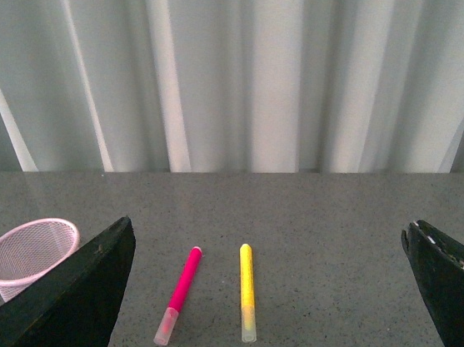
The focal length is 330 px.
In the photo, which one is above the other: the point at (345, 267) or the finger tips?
the finger tips
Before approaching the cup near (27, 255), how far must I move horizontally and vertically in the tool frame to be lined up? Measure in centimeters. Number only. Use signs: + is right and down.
-24.6, 21.5
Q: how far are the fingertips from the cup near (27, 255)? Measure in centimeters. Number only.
37.7
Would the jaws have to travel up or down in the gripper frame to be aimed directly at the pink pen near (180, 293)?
down
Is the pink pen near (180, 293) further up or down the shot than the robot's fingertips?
down
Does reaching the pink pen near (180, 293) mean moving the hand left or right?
left
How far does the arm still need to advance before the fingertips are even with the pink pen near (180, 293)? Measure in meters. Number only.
0.183
